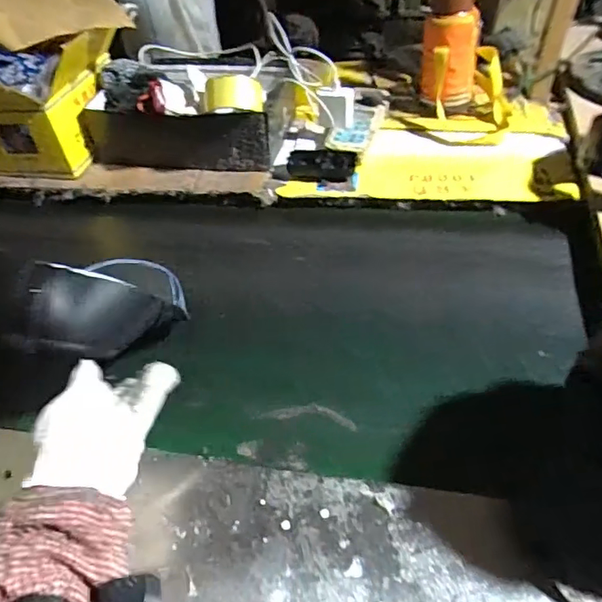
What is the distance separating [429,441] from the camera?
0.550 meters

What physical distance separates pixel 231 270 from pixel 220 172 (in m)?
0.211

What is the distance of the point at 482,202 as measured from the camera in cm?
77.1

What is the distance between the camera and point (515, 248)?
727 mm

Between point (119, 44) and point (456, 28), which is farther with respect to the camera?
point (119, 44)

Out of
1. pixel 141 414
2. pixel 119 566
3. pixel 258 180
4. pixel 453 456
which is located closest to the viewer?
pixel 119 566

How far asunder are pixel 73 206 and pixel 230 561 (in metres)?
0.663

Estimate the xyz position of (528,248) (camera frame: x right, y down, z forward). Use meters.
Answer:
(0.310, -0.071, 0.721)

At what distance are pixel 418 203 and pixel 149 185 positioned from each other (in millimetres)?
431

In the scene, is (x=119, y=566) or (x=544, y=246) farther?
(x=544, y=246)

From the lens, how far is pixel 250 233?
0.756 metres

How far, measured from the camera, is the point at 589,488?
404 millimetres

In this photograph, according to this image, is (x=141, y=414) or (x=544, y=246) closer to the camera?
(x=141, y=414)

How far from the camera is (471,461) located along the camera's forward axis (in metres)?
0.511

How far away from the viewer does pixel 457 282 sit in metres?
0.692

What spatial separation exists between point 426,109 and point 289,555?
78.7 cm

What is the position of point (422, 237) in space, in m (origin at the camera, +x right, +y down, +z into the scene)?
(0.174, -0.092, 0.750)

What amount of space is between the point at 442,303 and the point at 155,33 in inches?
50.13

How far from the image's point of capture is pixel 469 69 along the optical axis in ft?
2.911

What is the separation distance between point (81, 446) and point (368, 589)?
0.834 feet

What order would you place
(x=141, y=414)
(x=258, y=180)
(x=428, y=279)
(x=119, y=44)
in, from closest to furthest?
(x=141, y=414) < (x=428, y=279) < (x=258, y=180) < (x=119, y=44)

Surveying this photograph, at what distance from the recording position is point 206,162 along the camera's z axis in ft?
2.778

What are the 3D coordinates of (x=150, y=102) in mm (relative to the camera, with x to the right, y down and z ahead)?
(-234, -307, 788)
